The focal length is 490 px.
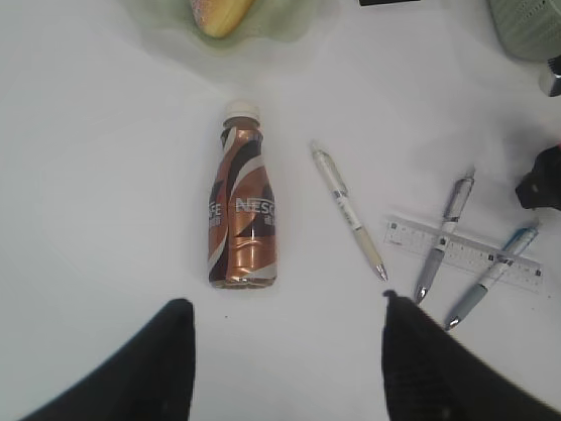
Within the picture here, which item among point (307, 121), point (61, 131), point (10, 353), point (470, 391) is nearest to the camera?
point (470, 391)

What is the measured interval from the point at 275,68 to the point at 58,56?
0.664 ft

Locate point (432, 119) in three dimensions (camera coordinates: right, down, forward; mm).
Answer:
(156, -93, 510)

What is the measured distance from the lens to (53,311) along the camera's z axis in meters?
0.417

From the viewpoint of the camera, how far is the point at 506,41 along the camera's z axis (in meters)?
0.528

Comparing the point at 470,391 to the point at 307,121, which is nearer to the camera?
the point at 470,391

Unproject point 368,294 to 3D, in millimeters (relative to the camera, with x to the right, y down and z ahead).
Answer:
(82, 78, 464)

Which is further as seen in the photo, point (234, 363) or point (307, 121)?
point (307, 121)

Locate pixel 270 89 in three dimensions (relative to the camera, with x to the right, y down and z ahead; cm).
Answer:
(-0.9, -11.9, 48.7)

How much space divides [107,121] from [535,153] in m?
0.430

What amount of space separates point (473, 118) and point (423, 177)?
0.290ft

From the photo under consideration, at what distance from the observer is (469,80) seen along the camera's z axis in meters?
0.526

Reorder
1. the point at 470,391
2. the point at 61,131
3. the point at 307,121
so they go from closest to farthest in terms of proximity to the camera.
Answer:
the point at 470,391, the point at 61,131, the point at 307,121

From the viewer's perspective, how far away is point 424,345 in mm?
94

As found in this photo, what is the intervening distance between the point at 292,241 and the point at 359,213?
0.238ft

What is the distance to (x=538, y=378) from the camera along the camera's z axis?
477 millimetres

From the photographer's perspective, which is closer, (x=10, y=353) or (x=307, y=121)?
(x=10, y=353)

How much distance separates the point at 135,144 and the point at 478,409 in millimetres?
422

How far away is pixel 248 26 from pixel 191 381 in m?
0.435

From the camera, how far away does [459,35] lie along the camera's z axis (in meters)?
0.535

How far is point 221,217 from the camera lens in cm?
40.4

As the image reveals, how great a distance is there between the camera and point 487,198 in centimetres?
50.4

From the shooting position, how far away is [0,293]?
0.413 meters
